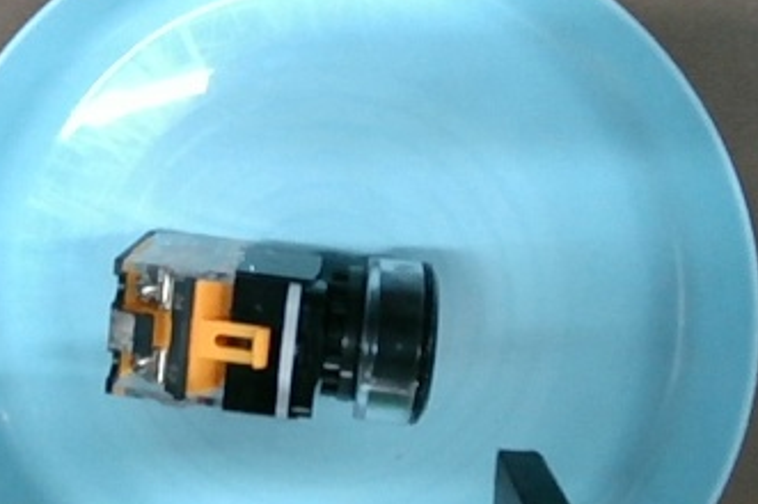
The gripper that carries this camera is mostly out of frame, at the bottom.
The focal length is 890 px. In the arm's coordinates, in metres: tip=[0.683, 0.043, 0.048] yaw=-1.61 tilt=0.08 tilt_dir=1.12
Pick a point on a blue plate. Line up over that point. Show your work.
Blue plate: at (365, 74)
Spot straight below the gripper: (261, 412)
Offset right in the image ≈ 0.027 m
Offset up in the image ≈ 0.079 m
Image right, in the arm's axes = (cos(yaw), sin(yaw)) = (cos(-1.61), sin(-1.61)) = (-0.039, -0.999)
Image up, in the arm's axes = (-sin(yaw), cos(yaw)) = (0.999, -0.039)
Move = offset right · image right + offset up · image up = 0.027 · (-0.039, -0.999) + 0.079 · (0.999, -0.039) = (0.078, -0.030) m
Target = tip + move = (0.683, 0.043) + (0.078, -0.030) = (0.761, 0.013) m
Distance to move = √(0.078² + (-0.030)²) = 0.084 m
Lined up already (within 0.02 m)? 0.084 ≥ 0.02, so no
